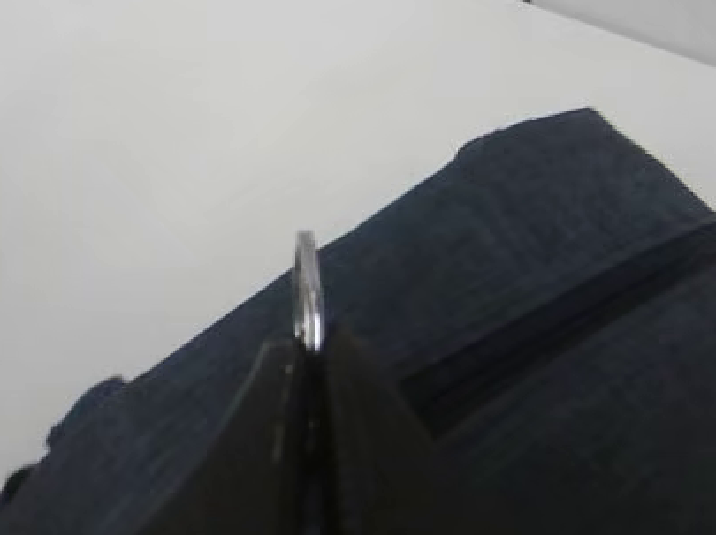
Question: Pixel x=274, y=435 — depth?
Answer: 0.090 m

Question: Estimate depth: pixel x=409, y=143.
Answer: 0.485 m

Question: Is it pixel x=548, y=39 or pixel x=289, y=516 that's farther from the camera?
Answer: Pixel x=548, y=39

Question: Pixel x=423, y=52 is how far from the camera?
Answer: 0.529 m

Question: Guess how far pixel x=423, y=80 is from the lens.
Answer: 0.514 m

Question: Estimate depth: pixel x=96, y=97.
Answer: 0.548 m

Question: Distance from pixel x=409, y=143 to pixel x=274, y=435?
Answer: 0.406 m

